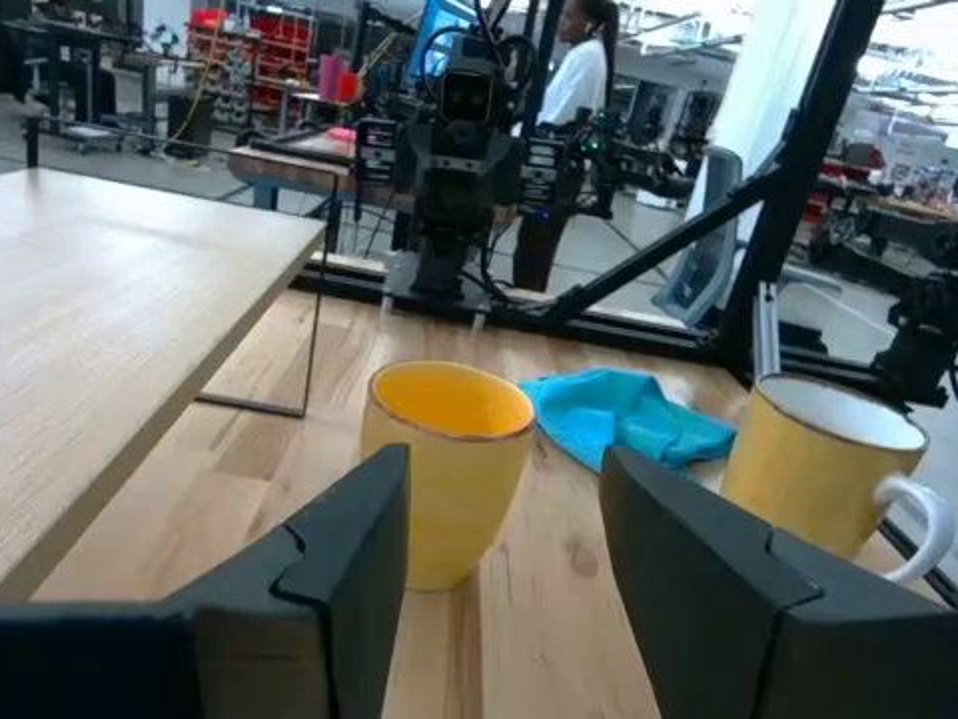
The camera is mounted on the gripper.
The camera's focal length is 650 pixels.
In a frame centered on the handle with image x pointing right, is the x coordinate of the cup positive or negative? negative
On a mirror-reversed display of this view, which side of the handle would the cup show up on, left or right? right
